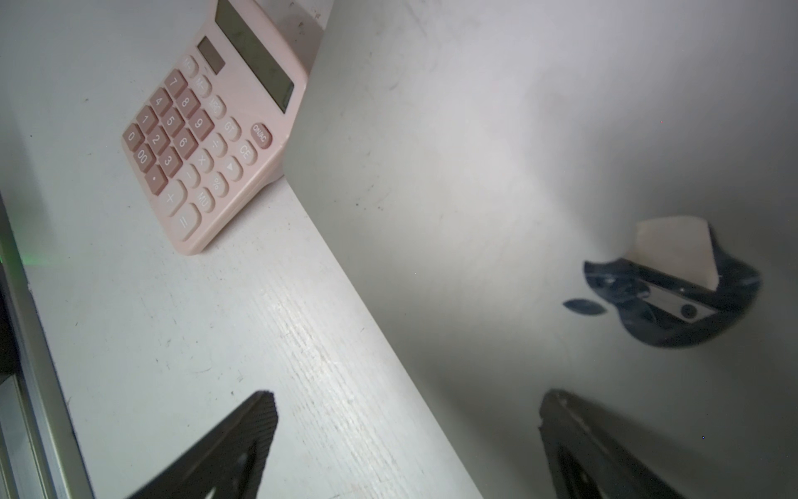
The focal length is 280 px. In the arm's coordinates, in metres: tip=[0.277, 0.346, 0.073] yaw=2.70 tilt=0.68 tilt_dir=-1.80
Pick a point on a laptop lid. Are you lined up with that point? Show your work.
Laptop lid: pixel (475, 173)
Where the gripper would land if it went straight down: (422, 365)
Offset right in the picture ≈ 0.026 m
Offset up in the picture ≈ 0.074 m
Picture right, in the arm's axes = (cos(yaw), sin(yaw)) = (cos(2.70), sin(2.70)) = (-0.904, 0.427)
Picture up, in the arm's axes = (-sin(yaw), cos(yaw)) = (-0.427, -0.904)
Move = offset right * picture right + offset up * picture up = 0.026 * (-0.904, 0.427) + 0.074 * (-0.427, -0.904) = (-0.055, -0.056) m
Target = tip + move = (0.277, 0.346) + (-0.055, -0.056) = (0.222, 0.290) m
Distance to move = sqrt((-0.055)^2 + (-0.056)^2) = 0.078 m
Lined up (within 0.02 m)? 0.078 >= 0.02, so no
